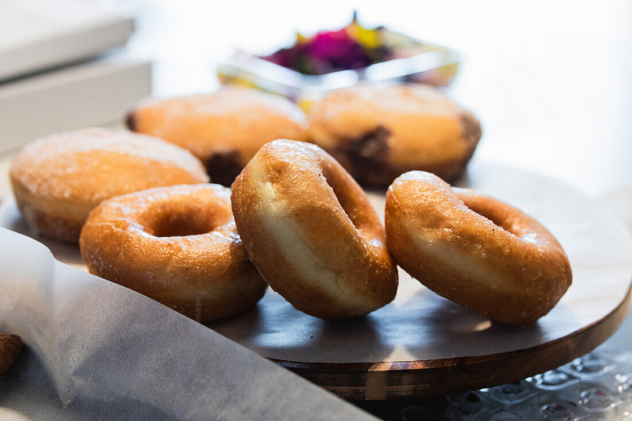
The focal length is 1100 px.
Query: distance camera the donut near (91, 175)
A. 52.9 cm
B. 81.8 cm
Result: A.
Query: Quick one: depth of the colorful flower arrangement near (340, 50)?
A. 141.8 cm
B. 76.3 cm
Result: B.
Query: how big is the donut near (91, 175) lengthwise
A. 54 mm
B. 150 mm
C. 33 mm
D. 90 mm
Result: D.
